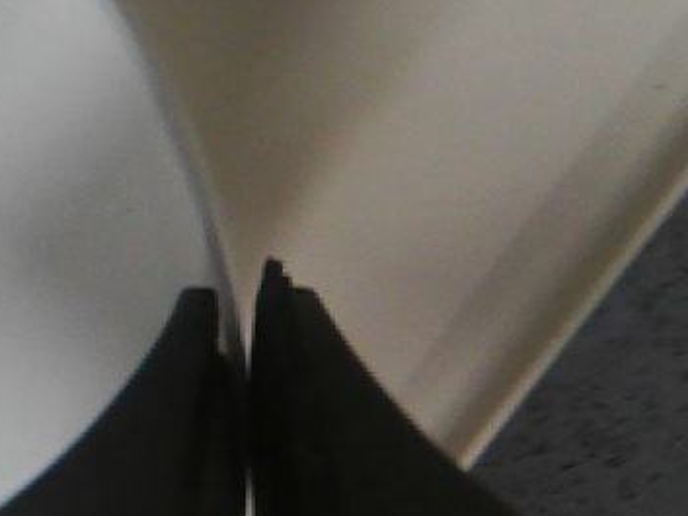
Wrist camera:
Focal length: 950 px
Find the depth of the surface at [86, 104].
14.2 cm
Find the depth of the surface at [546, 160].
20.4 cm
Find the depth of the surface at [687, 102].
20.0 cm
Find the depth of the surface at [630, 65].
20.0 cm
Find the depth of the surface at [69, 148].
14.4 cm
Find the depth of the surface at [538, 224].
20.6 cm
Looking at this photo, what's the depth of the surface at [301, 349]?
10.4 cm
The surface at [301, 349] to the surface at [538, 224], how far?
11.3 cm
